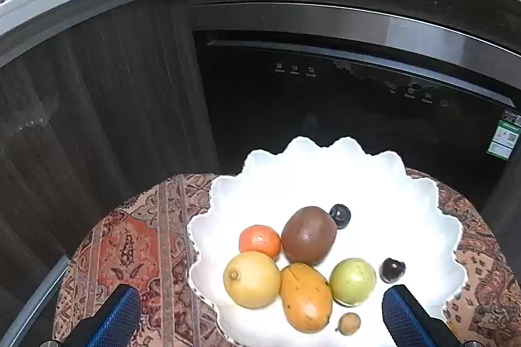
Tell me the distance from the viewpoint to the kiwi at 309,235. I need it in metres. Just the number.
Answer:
0.299
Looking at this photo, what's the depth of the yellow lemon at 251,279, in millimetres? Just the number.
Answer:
255
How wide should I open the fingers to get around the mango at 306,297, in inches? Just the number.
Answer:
1.9
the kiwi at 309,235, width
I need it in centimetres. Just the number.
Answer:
5.5
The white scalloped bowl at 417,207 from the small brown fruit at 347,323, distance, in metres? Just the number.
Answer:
0.161
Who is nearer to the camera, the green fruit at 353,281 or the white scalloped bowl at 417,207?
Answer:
green fruit
